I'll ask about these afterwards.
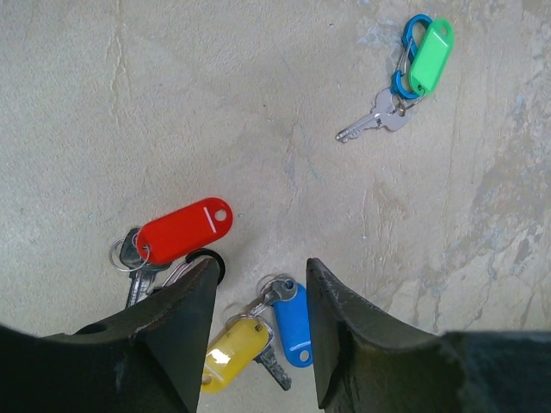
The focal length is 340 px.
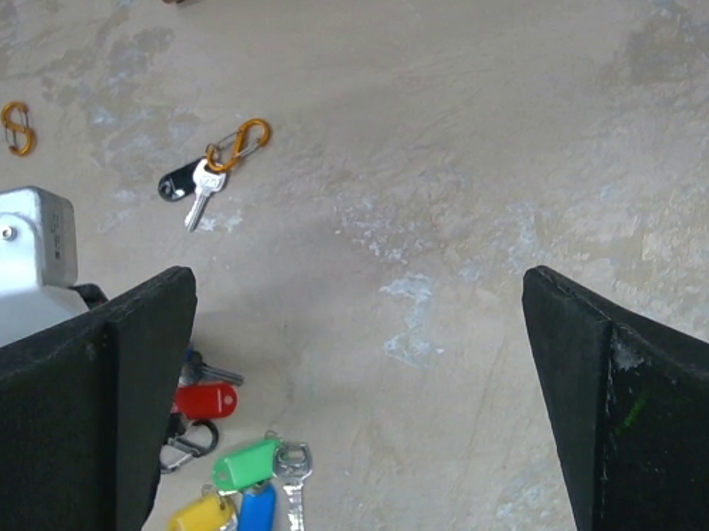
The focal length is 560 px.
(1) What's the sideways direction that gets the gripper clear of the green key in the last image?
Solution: right
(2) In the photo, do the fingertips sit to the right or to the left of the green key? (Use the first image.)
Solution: left
